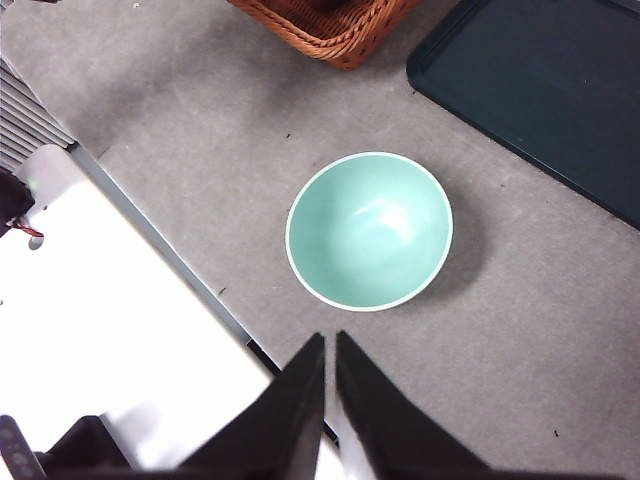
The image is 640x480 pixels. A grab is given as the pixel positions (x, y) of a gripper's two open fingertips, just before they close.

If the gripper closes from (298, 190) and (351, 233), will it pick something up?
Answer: Yes

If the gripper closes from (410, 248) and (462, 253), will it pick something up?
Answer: Yes

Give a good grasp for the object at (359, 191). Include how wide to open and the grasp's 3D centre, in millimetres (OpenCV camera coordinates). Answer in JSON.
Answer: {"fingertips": [[342, 154], [354, 237]], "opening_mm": 76, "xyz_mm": [17, -36, 370]}

